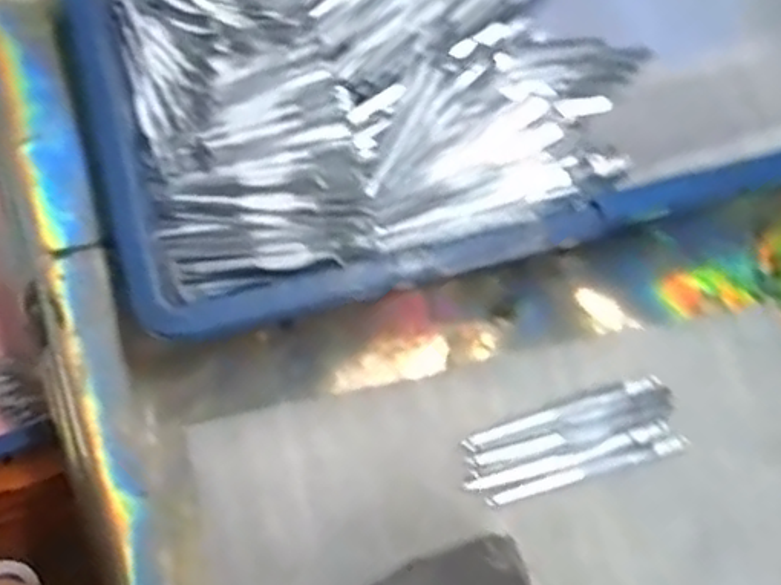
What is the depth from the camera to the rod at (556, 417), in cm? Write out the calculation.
Opposite edges: (466, 453), (667, 386)
Actual span across the view ~ 10.7 cm
Span in the image = sqrt((667 - 466)**2 + (453 - 386)**2) = 212 px
Focal length ~ 850 px
Distance = focal length * actual span / span in the image = 850 * 10.7 / 212 = 42.9 cm
